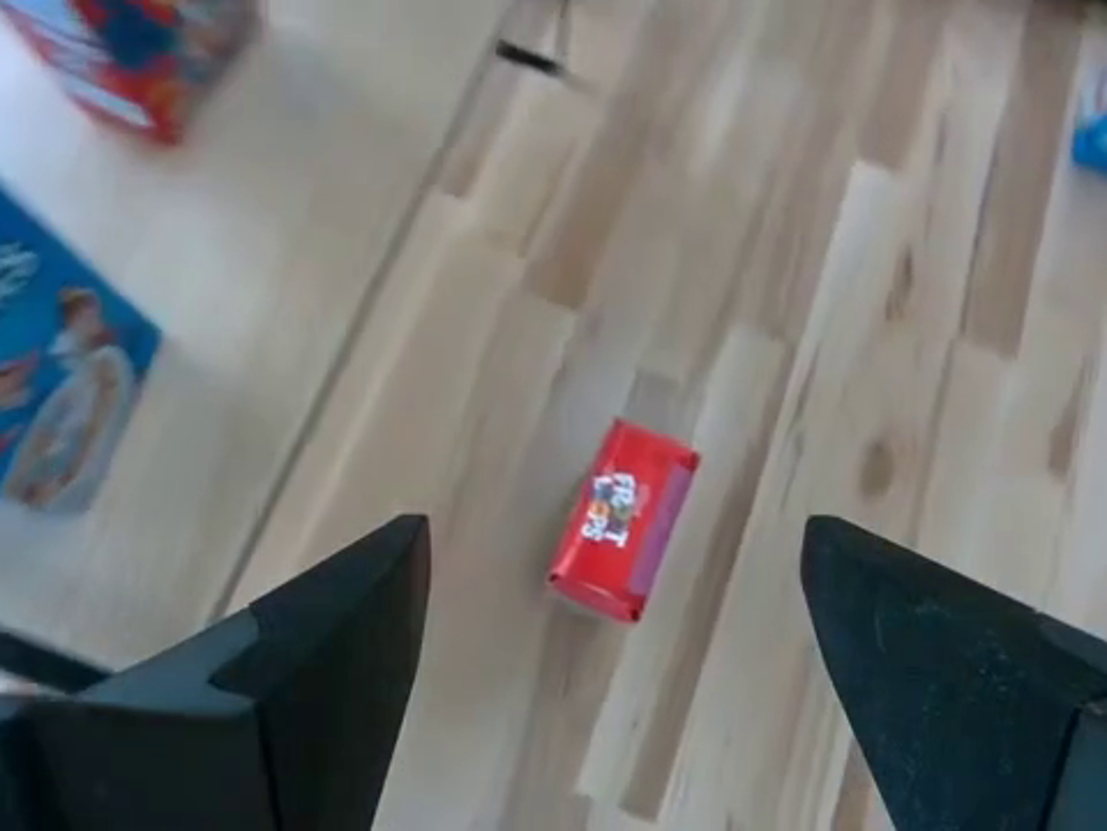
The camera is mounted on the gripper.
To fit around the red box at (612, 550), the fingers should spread 3.8 centimeters.
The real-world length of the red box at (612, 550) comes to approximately 7.3 centimeters.
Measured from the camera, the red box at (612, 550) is 29.0 centimeters away.
